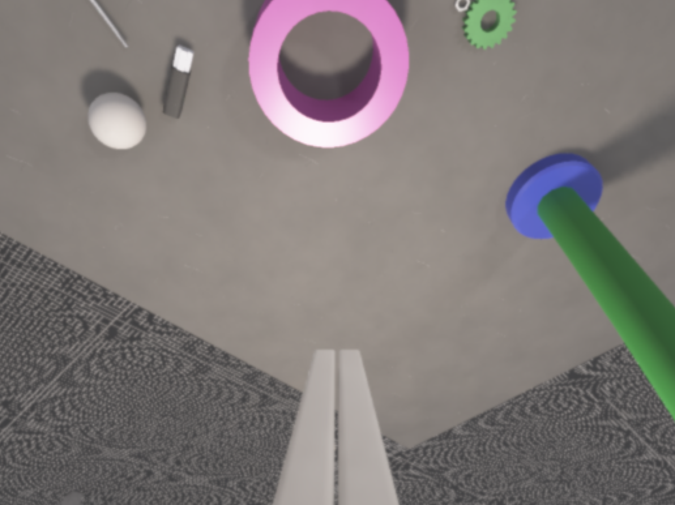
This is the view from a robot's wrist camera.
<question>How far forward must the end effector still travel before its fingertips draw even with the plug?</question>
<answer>31.0cm.</answer>
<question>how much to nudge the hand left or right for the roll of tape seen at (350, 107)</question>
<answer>Right: 1.0cm.</answer>
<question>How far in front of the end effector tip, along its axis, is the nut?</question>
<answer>33.5cm.</answer>
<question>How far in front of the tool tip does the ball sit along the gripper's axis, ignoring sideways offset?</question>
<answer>28.1cm.</answer>
